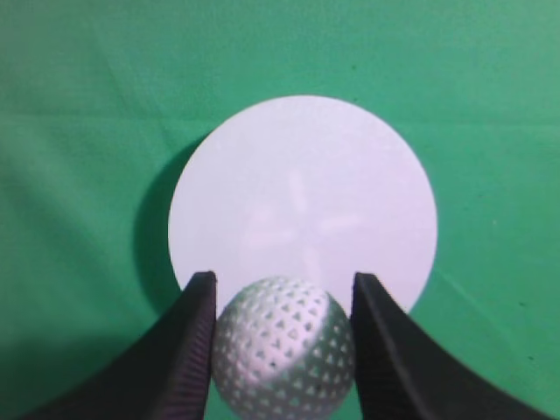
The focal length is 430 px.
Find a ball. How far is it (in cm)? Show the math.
Position in the image: (282, 354)
Edges: (213, 347), (353, 347)
Span in pixels = 353 - 213 = 140 px
Real span ≈ 3.3 cm
Distance = focal length * real span / span in pixels = 430 * 3.3 / 140 = 10.1 cm
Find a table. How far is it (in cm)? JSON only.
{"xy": [71, 105], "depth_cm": 20.2}
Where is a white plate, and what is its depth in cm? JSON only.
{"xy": [302, 184], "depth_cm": 18.9}
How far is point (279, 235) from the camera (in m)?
0.190
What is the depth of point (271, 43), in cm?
19.8
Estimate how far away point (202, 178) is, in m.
0.187
